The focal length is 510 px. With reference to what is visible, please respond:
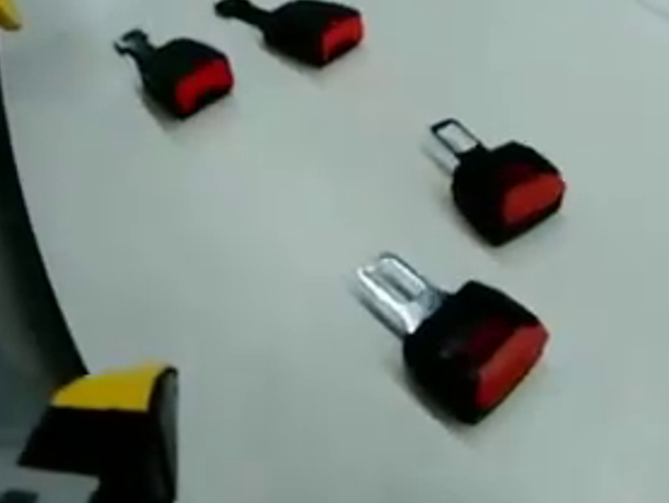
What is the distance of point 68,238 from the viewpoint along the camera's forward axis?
0.277m

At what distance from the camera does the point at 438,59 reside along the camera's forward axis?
1.182 feet

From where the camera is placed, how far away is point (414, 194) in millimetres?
281

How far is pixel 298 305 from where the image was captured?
0.803 ft

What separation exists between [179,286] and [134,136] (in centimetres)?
13.2

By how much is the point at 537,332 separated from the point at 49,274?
25.6cm

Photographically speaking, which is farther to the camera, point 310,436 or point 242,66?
point 242,66

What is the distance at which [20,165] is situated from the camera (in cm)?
31.8

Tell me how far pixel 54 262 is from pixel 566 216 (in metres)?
0.294

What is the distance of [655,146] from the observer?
0.290 metres

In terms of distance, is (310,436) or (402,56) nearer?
(310,436)

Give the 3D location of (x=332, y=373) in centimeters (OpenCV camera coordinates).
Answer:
(-0.2, 5.4, 22.3)

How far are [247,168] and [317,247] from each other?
0.245ft

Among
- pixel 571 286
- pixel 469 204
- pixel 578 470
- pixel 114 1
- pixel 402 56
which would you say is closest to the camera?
pixel 578 470

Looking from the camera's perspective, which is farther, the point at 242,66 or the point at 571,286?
the point at 242,66

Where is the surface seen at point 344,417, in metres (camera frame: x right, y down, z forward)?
(0.002, 0.071, 0.211)

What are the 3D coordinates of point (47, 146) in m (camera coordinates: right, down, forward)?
(-0.214, -0.065, 0.328)

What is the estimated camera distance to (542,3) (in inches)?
16.24

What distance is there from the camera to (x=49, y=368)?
9.36 inches

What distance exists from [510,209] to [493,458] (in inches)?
4.84

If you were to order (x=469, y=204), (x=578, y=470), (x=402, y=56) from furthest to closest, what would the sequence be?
(x=402, y=56), (x=469, y=204), (x=578, y=470)

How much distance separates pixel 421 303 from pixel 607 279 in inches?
3.87

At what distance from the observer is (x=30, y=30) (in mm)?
445
